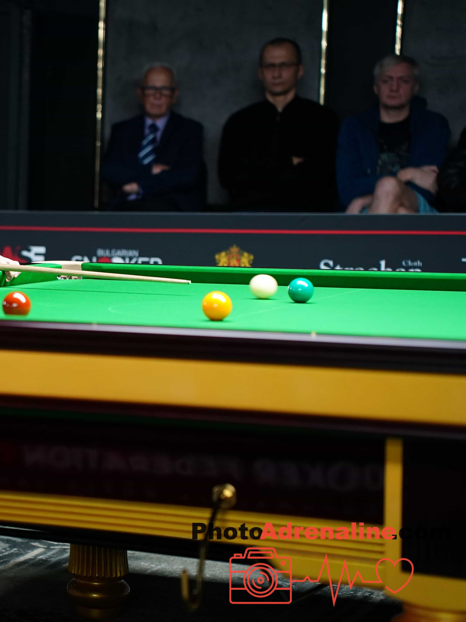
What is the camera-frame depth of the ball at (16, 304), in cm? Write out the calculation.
Edges: (2, 303), (31, 303)
Real span parallel to the image plane ≈ 5.1 cm
Span in pixels = 31 − 2 = 29 px
Focal length ≈ 1940 px
Depth = focal length × real span ÷ span in pixels = 1940 × 5.1 ÷ 29 = 341.2 cm
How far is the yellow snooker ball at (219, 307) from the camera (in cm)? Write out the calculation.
Edges: (201, 305), (232, 305)
Real span parallel to the image plane ≈ 5.6 cm
Span in pixels = 232 − 201 = 31 px
Depth = focal length × real span ÷ span in pixels = 1940 × 5.6 ÷ 31 = 350.5 cm
